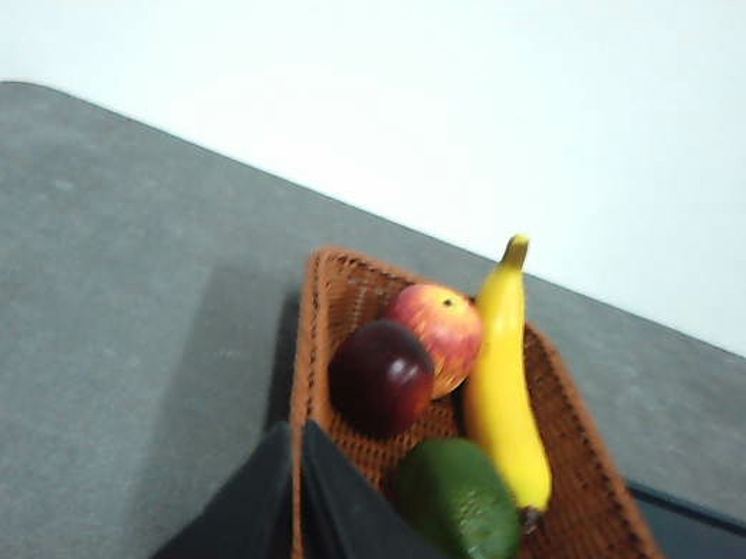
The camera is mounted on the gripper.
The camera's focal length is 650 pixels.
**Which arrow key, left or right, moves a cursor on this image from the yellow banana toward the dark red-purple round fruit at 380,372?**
Left

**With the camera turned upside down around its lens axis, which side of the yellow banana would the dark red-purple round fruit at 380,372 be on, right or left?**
Right

